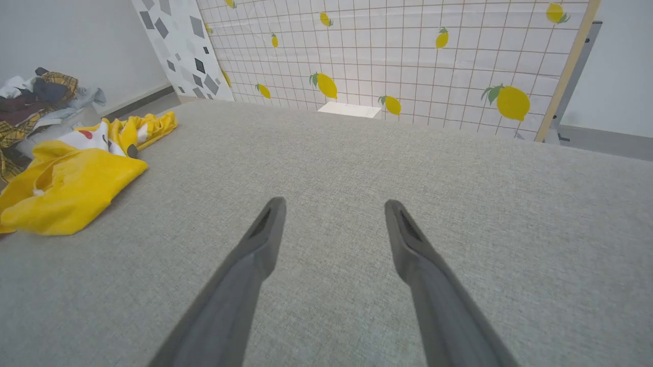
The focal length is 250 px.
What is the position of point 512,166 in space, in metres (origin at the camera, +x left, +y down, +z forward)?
(-0.176, -0.014, 0.237)

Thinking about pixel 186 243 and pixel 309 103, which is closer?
pixel 186 243

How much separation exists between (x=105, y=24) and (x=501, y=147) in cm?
216.2

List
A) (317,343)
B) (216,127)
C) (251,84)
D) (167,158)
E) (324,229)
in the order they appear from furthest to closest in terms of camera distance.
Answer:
(251,84) > (216,127) > (167,158) > (324,229) > (317,343)

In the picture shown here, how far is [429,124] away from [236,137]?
67.1cm

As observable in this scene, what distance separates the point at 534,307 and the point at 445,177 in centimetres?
12.1

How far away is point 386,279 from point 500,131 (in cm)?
75.8

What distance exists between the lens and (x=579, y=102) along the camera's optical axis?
2.403 feet

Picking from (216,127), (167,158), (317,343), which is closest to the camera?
(317,343)

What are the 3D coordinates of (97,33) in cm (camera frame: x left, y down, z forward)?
(139.4, -89.9, 144.8)

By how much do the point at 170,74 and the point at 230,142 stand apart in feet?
4.780

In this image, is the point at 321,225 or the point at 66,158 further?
the point at 66,158

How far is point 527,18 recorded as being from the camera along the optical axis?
0.549m

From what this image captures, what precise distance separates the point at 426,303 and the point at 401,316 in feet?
0.290

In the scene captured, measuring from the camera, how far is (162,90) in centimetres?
185.7

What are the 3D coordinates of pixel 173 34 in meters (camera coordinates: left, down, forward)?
(0.749, -0.719, 1.201)

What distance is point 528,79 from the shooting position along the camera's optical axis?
616mm

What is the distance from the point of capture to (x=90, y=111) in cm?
118.5

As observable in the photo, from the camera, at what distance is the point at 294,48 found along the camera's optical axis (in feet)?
2.989

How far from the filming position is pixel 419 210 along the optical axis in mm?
204

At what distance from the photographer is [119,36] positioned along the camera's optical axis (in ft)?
5.056

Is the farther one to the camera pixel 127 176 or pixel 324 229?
pixel 127 176

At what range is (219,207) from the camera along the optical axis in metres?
0.237
